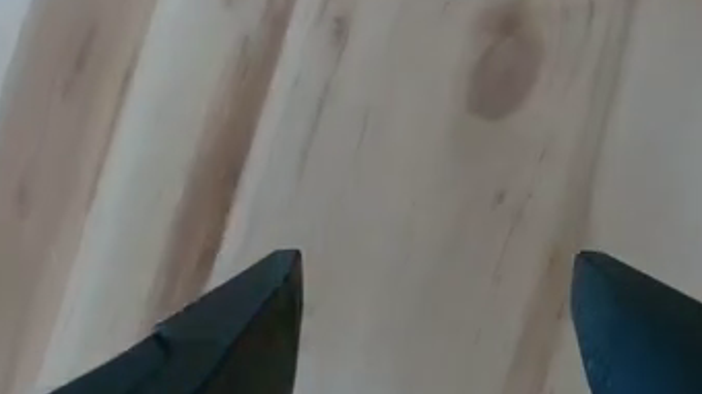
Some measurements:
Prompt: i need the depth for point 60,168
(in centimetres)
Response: Roughly 21.6 centimetres

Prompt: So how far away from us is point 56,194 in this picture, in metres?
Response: Roughly 0.216 metres

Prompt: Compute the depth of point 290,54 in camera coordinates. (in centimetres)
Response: Roughly 20.1 centimetres

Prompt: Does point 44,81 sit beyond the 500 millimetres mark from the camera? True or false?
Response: False

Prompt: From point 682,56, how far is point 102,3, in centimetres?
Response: Roughly 17.7 centimetres

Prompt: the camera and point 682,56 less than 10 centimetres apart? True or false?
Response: False

